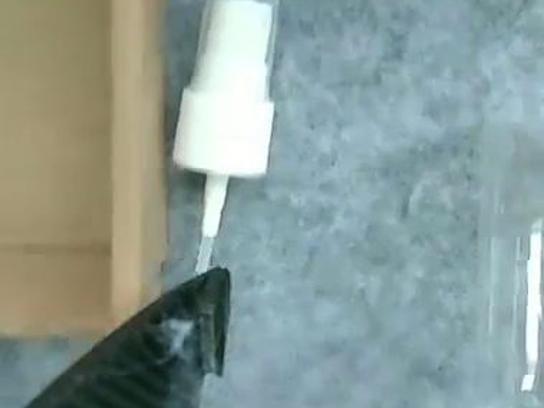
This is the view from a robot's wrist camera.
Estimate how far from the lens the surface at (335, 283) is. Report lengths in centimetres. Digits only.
17.6
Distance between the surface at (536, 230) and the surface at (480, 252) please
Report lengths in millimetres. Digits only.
16
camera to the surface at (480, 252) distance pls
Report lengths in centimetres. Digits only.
17.2
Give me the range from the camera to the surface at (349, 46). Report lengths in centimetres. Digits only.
16.0
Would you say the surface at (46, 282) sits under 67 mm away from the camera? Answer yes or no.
No.
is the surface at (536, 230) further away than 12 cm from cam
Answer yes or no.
Yes.
